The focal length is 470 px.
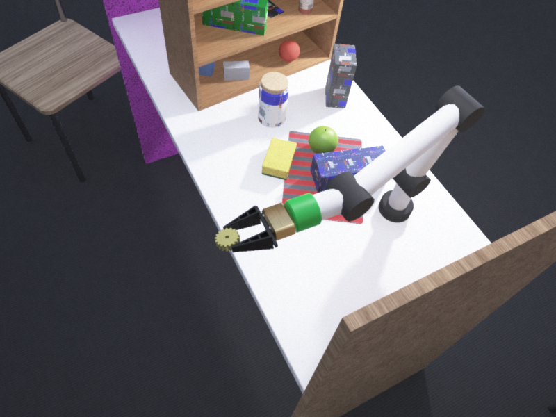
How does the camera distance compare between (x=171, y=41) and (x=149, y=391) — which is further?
(x=149, y=391)

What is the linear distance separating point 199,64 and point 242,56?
0.30 meters

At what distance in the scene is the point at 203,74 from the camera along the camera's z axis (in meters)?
1.43

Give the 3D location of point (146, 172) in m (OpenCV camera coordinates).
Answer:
(-0.622, -0.172, 2.198)

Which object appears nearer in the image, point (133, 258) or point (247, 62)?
point (247, 62)

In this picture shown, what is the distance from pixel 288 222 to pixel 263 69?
2.627ft

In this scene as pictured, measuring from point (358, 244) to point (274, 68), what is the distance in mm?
661

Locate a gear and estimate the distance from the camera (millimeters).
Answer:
(226,239), 824 millimeters

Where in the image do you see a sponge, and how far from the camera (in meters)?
[279,158], 1.242 meters

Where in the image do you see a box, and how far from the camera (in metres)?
(340, 76), 1.317 metres

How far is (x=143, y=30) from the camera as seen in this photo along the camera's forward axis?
1559mm

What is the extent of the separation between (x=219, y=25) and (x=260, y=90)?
240mm

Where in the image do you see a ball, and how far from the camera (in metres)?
(289, 51), 1.451 metres

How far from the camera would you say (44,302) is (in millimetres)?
1814

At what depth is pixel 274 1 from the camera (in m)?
1.41

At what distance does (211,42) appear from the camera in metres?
1.29

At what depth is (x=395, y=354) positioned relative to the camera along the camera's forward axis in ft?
3.20

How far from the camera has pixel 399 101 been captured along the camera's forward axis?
2.59m

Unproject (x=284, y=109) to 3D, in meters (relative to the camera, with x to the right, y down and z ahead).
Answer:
(0.019, -0.279, 1.310)

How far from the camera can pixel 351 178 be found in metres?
0.86

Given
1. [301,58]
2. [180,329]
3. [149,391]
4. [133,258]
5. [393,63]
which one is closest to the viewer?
[301,58]
